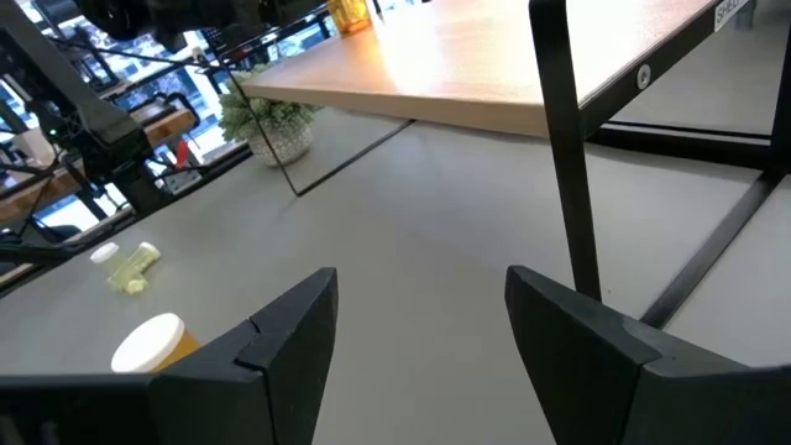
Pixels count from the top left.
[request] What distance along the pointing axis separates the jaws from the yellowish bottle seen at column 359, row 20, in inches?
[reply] About 14.7 in, forward only.
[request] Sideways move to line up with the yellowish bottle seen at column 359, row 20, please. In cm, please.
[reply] Roughly 4.8 cm to the left for the yellowish bottle seen at column 359, row 20.
